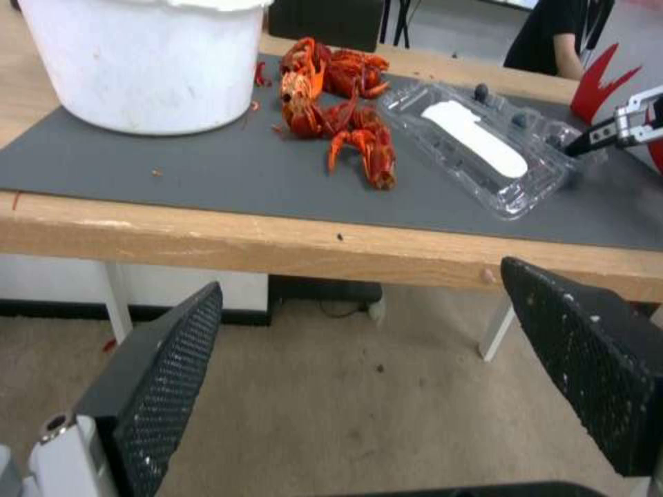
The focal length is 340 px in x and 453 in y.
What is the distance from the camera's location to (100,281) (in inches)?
38.01

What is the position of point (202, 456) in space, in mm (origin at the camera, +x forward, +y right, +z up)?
(897, -345, -405)

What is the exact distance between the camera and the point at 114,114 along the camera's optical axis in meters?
0.285

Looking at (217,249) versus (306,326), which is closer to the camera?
(217,249)

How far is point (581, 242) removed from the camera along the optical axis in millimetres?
293

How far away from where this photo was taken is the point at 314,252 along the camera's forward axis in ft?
0.781

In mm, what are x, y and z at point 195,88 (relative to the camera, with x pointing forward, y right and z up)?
(293, -119, 112)

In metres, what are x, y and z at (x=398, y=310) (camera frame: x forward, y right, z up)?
(1.338, 0.273, -0.163)

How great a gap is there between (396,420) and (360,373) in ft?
0.527

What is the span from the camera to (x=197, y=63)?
0.281 metres

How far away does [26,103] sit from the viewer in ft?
1.021

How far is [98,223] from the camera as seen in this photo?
0.217 metres

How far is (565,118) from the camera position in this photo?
579mm

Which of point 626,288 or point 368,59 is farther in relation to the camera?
point 368,59

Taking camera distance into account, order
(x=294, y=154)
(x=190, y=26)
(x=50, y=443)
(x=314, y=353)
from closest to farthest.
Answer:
(x=50, y=443)
(x=190, y=26)
(x=294, y=154)
(x=314, y=353)

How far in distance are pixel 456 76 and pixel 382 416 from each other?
75.0cm

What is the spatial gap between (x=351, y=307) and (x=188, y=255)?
1.111 meters

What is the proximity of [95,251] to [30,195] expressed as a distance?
0.178 ft

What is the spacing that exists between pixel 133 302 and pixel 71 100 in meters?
0.944

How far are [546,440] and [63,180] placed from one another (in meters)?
1.331

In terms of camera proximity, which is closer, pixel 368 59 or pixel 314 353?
pixel 368 59

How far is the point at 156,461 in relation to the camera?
7.6cm

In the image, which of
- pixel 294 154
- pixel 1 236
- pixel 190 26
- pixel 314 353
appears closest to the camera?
pixel 1 236
